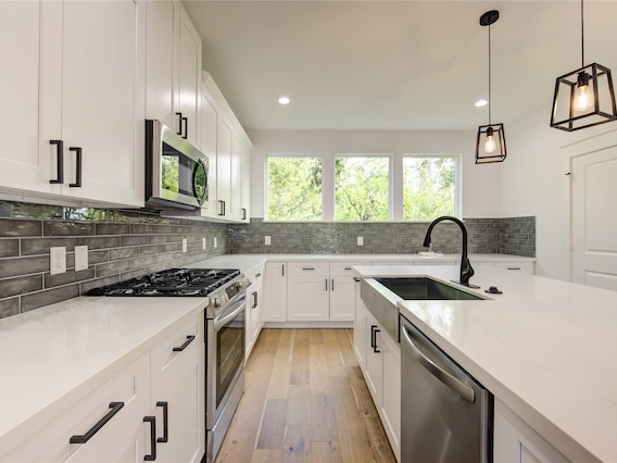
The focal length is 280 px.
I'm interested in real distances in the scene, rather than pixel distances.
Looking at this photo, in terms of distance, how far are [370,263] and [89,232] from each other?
2.81 meters

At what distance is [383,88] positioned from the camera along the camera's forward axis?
2800 mm

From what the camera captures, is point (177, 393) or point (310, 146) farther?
point (310, 146)

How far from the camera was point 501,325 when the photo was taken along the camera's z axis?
36.4 inches

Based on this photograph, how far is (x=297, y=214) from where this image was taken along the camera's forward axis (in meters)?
4.03

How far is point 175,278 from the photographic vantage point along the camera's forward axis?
173 cm

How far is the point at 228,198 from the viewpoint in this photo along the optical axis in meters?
2.76

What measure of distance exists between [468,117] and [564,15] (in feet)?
5.57

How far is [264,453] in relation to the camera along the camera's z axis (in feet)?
5.09

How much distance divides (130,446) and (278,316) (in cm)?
267

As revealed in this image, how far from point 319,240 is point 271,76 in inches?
84.1

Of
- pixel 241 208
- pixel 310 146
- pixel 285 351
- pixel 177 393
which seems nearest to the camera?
pixel 177 393

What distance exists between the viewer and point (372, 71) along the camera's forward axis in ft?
8.17

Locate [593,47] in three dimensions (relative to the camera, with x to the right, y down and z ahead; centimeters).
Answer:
(219, -142, 221)

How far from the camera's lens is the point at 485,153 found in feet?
7.29

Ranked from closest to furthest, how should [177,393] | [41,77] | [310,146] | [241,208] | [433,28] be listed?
[41,77] < [177,393] < [433,28] < [241,208] < [310,146]

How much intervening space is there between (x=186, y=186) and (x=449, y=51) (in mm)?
2226

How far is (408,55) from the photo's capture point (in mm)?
2289

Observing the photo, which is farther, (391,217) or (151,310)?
(391,217)

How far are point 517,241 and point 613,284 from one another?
1217mm

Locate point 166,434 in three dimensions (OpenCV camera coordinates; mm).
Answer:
(-475, 678, 948)

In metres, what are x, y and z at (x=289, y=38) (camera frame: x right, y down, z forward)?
(-0.14, -1.41, 2.07)

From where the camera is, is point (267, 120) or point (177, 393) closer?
point (177, 393)
